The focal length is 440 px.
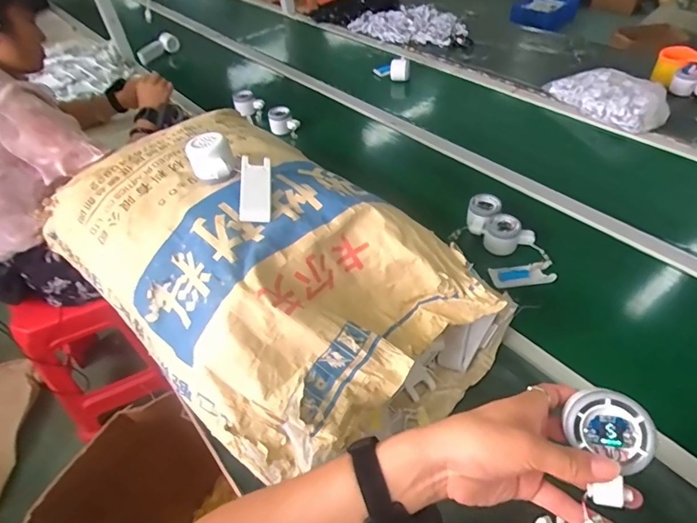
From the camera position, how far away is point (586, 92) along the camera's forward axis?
3.816 ft

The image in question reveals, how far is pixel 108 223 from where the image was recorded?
673 mm

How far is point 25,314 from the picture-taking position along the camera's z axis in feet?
4.161

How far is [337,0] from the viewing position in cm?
208.3

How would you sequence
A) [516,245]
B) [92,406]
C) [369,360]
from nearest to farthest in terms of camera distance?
[369,360] < [516,245] < [92,406]

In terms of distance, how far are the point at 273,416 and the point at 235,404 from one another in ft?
0.154

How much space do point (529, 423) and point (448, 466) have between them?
6.9cm

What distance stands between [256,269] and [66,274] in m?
0.940

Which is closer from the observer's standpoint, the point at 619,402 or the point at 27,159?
the point at 619,402

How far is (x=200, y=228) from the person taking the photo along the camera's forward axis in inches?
22.65

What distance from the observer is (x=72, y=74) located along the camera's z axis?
5.607ft

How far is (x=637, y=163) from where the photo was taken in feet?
3.702

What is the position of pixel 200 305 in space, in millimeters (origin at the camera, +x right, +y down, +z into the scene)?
(-178, 52, 533)

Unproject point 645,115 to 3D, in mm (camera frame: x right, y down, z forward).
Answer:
(700, -345, 1044)

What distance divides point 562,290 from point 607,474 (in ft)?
5.286

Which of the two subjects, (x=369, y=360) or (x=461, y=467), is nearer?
(x=461, y=467)

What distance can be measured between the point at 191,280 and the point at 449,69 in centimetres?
125.0

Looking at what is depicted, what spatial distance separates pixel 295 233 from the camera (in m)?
0.566

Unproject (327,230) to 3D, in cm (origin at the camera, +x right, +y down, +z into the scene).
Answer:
(-2.7, -4.0, 57.5)

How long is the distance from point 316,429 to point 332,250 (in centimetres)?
22.4

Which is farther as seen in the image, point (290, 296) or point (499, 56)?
point (499, 56)

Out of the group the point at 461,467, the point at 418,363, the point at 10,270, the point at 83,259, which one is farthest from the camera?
the point at 10,270

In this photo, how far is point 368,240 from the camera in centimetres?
58.7
